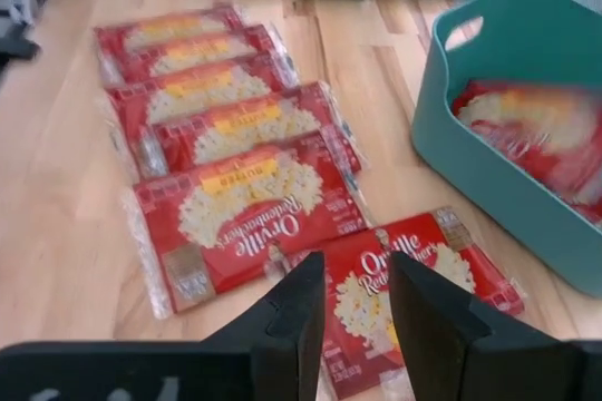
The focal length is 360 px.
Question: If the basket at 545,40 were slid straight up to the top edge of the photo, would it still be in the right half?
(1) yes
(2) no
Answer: 1

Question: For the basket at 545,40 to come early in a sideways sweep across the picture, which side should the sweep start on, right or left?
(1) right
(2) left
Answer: 1

